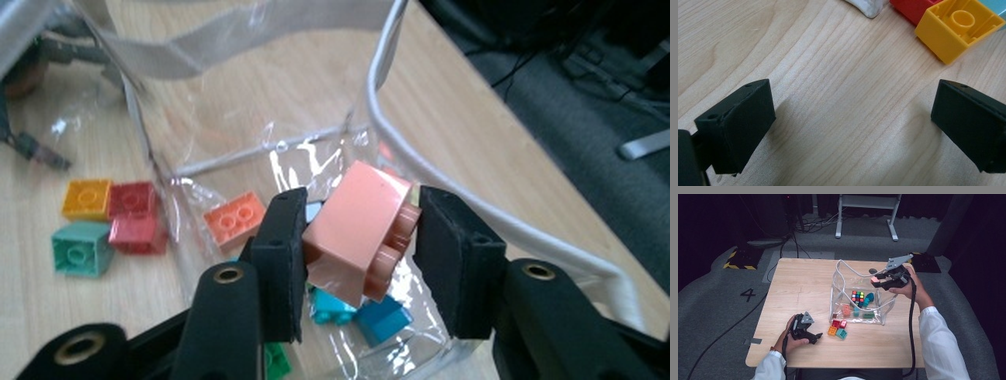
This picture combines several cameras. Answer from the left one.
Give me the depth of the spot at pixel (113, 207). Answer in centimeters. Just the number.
27.4
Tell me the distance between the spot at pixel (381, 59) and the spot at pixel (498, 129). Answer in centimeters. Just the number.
31.7
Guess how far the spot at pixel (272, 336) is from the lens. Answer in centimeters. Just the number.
7.5
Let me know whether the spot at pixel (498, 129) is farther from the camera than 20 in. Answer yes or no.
no
